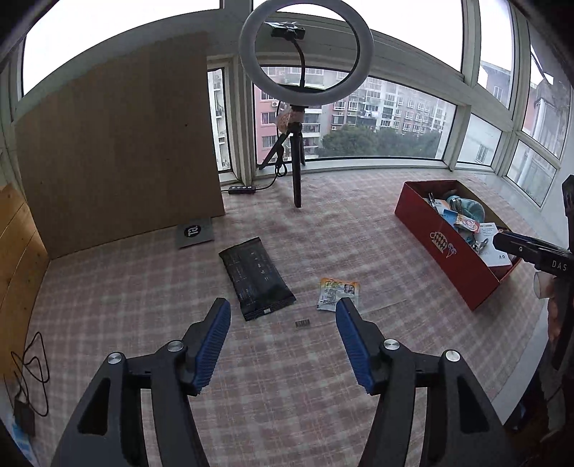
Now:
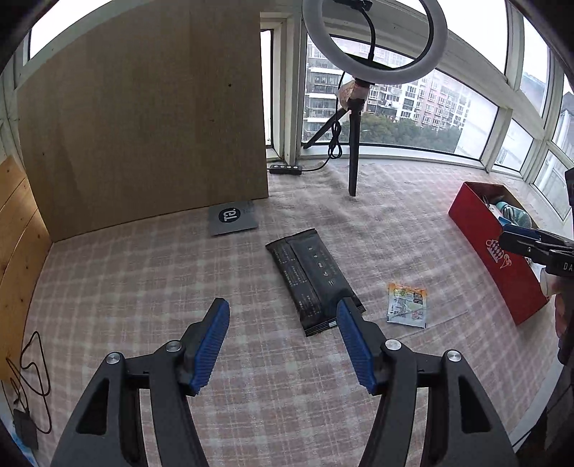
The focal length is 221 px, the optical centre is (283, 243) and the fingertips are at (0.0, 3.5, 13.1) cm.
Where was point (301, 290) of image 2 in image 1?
[241, 285]
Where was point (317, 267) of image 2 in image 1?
[256, 267]
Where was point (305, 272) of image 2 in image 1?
[247, 271]
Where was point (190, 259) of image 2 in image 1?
[161, 267]
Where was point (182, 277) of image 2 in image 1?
[155, 281]
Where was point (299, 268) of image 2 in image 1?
[241, 268]
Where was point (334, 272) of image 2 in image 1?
[270, 270]
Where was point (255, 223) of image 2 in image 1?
[212, 236]
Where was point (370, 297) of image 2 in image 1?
[302, 290]
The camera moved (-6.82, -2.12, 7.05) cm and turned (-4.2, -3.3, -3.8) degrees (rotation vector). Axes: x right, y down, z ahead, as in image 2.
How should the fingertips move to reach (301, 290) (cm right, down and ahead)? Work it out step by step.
In image 1: (241, 285)
Lens distortion: small
Without the rotation = (241, 285) rotated by (4.2, 3.3, 3.8) degrees = (252, 266)
Parallax in x = 252 − 301 = -49 px
Pixels from centre = 252 − 283 = -31 px
Depth = (focal length × move right − pixels from centre × move ahead) / parallax = (221 × (-6.82) − (-31) × 7.05) / (-49) = (-1507.22 − (-218.55)) / (-49) = -1288.67 / (-49) = 26.3 cm
Right of the camera = (x − centre x) × depth / focal length = (301 − 283) × 26.3 / 221 = 2.1 cm
Down from the camera = (y − centre y) × depth / focal length = (290 − 243) × 26.3 / 221 = 5.6 cm
From the fingertips = (right, down, depth) − fingertips = (2.1, 5.6, 26.3) − (0.0, 3.5, 13.1) = (2.1, 2.1, 13.2) cm
Would closing now pinch that exact spot? no
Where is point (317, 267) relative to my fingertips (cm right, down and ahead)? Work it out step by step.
In image 1: (256, 267)
Lens distortion: small
Without the rotation = (256, 267) rotated by (4.2, 3.3, 3.8) degrees = (268, 249)
Parallax in x = 268 − 317 = -49 px
Pixels from centre = 268 − 283 = -15 px
Depth = (focal length × move right − pixels from centre × move ahead) / parallax = (221 × (-6.82) − (-15) × 7.05) / (-49) = (-1507.22 − (-105.75)) / (-49) = -1401.47 / (-49) = 28.6 cm
Right of the camera = (x − centre x) × depth / focal length = (317 − 283) × 28.6 / 221 = 4.4 cm
Down from the camera = (y − centre y) × depth / focal length = (267 − 243) × 28.6 / 221 = 3.1 cm
From the fingertips = (right, down, depth) − fingertips = (4.4, 3.1, 28.6) − (0.0, 3.5, 13.1) = (4.4, -0.4, 15.5) cm
Would closing now pinch that exact spot? no
